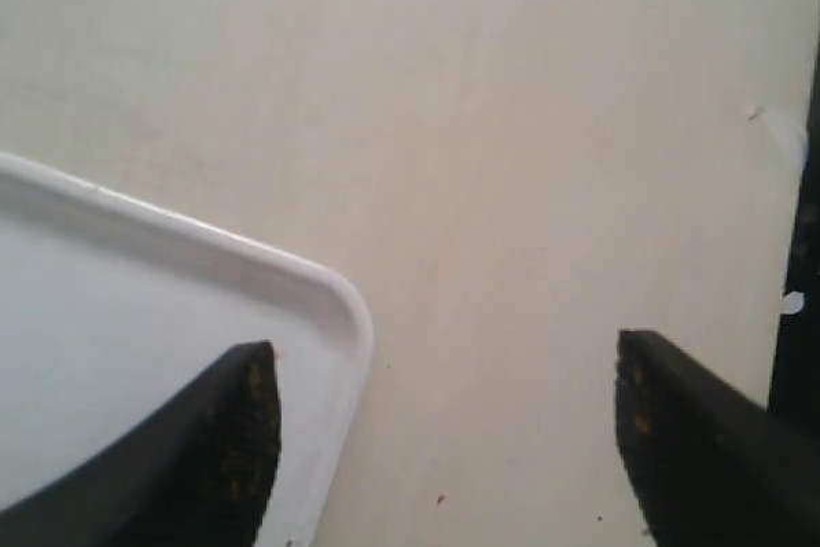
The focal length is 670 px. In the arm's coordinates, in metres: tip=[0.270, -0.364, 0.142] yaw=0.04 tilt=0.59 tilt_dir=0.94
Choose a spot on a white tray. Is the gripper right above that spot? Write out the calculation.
White tray: pixel (125, 294)
Where the gripper would land: (286, 322)
Error right in the picture ≈ -0.057 m
Error up in the picture ≈ 0.011 m
Picture right, in the arm's axes = (cos(yaw), sin(yaw)) = (cos(0.04), sin(0.04)) = (0.999, 0.040)
Picture up, in the arm's axes = (-sin(yaw), cos(yaw)) = (-0.040, 0.999)
Move = error right × picture right + error up × picture up = -0.057 × (0.999, 0.040) + 0.011 × (-0.040, 0.999) = (-0.057, 0.009) m
New position = tip + move = (0.270, -0.364) + (-0.057, 0.009) = (0.213, -0.355) m
Length of the move = √((-0.057)² + 0.009²) = 0.058 m
Lined up (within 0.02 m)? 0.058 ≥ 0.02, so no
